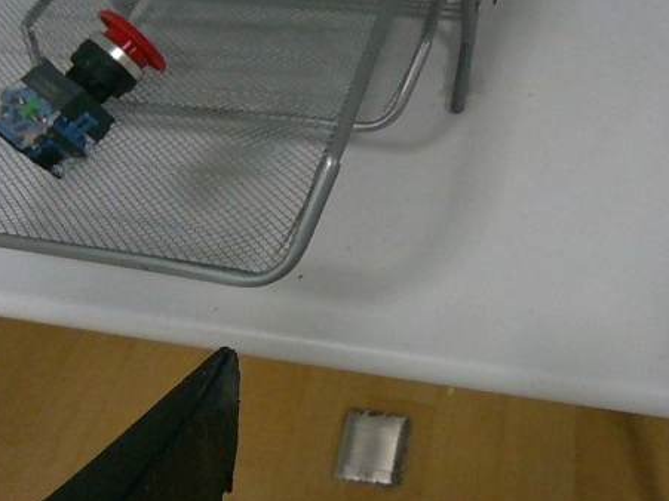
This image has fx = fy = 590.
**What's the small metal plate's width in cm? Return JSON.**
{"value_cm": 11.7}

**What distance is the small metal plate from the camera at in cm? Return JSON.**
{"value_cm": 103.2}

